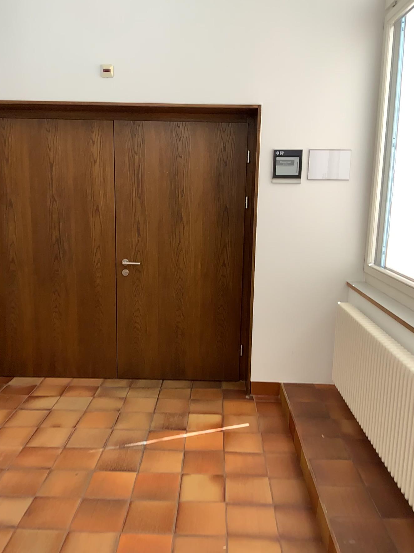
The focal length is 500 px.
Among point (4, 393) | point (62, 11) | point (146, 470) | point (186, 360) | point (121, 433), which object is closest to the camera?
point (146, 470)

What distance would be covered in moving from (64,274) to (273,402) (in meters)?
1.96

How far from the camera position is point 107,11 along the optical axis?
11.5 ft

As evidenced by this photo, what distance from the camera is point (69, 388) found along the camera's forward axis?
394 centimetres

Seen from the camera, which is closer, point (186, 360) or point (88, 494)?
point (88, 494)

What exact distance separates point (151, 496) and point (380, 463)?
1.25 m

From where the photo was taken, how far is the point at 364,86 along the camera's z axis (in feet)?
11.6

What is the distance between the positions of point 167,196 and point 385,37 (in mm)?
1930

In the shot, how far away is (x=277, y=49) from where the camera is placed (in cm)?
352

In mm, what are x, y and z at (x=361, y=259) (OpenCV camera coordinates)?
(1169, -125, 3764)

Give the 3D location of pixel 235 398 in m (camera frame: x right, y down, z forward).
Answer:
(0.22, 0.94, 3.86)

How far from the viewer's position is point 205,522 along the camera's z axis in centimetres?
242

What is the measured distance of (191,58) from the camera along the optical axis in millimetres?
3539

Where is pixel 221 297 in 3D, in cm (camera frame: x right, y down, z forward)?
(12, 17, 411)

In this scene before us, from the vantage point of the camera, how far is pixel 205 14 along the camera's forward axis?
3491 mm

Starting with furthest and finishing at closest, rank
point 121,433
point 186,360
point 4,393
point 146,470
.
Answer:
point 186,360
point 4,393
point 121,433
point 146,470

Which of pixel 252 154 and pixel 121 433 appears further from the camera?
pixel 252 154

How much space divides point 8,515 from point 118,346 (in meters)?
1.87

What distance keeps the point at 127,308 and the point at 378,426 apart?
2.23m

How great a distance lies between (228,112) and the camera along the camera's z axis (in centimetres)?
379

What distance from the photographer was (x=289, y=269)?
12.4 feet

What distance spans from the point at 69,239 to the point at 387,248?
2.49m

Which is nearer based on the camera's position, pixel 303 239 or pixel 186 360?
pixel 303 239
